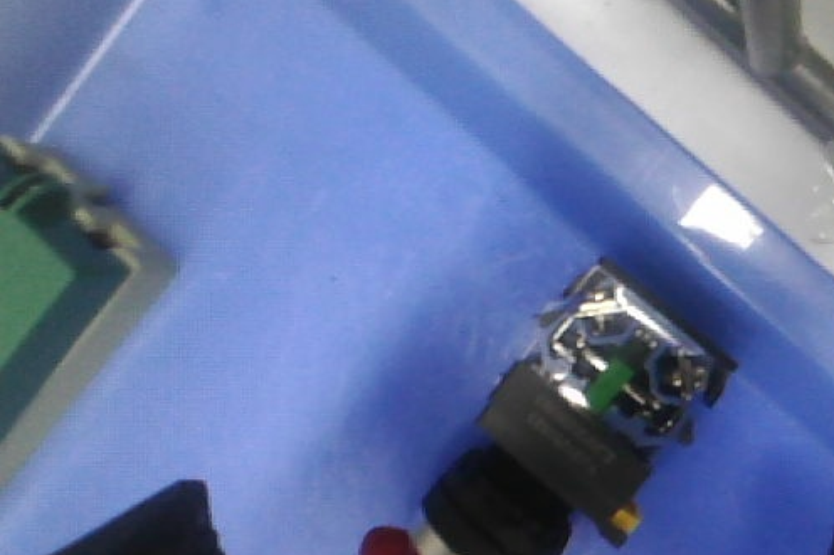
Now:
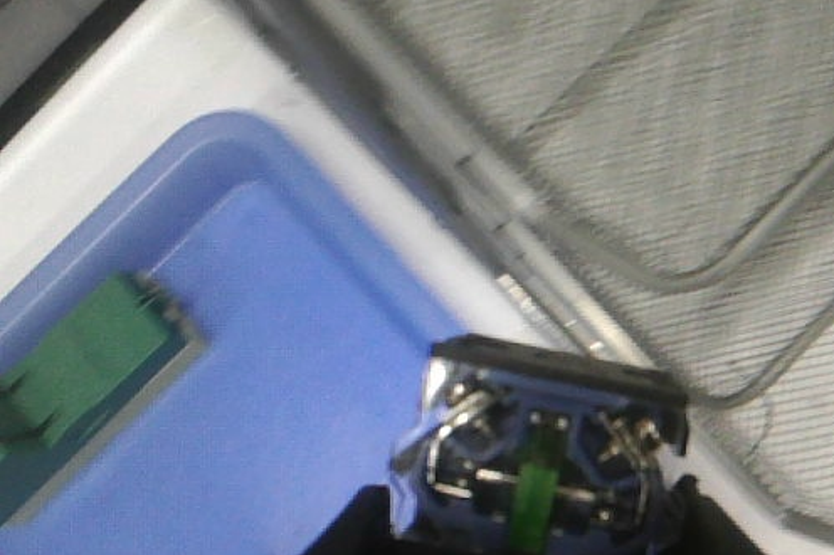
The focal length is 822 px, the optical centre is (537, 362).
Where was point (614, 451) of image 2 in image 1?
moved
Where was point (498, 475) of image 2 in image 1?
moved
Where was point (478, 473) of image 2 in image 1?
moved
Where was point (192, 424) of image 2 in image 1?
[169, 423]
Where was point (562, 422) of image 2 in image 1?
moved
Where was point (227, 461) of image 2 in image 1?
[245, 488]
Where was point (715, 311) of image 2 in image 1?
out of view
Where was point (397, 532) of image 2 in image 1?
on the gripper
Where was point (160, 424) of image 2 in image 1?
[111, 427]
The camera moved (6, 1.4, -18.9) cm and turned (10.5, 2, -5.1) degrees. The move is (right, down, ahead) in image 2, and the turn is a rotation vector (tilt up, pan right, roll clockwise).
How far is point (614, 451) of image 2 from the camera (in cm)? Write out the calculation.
In image 1: it moved, so can't triangulate
Depth by eye ≈ 10.6 cm
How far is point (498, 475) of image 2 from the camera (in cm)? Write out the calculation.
In image 1: it moved, so can't triangulate
Depth by eye ≈ 10.7 cm
